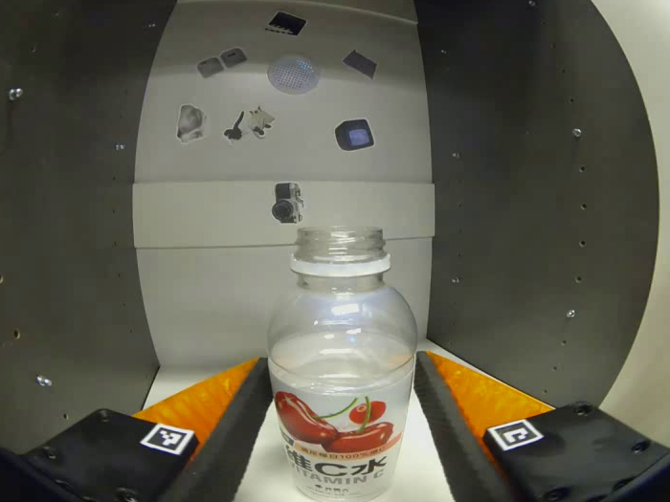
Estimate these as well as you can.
front-most of point (428, 126), point (314, 387): Point (314, 387).
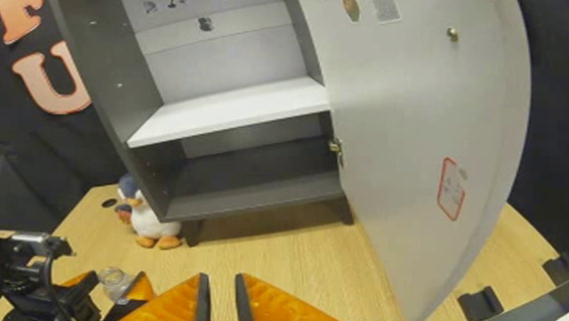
front-most of point (428, 17), point (235, 252): Point (428, 17).
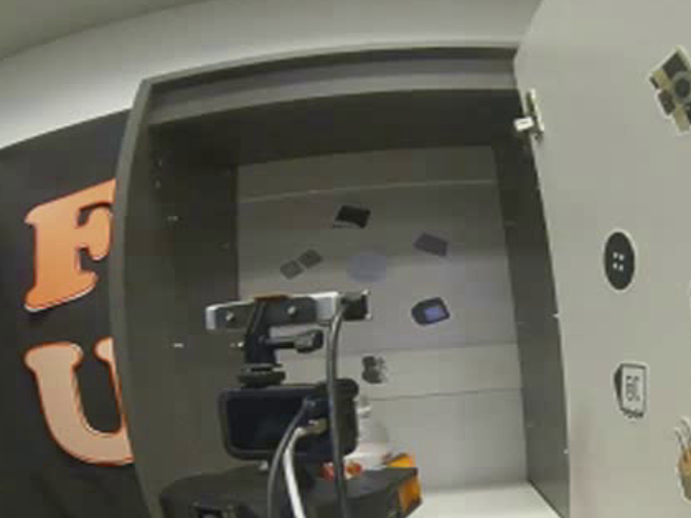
front-most of point (198, 195), point (381, 390): Point (198, 195).
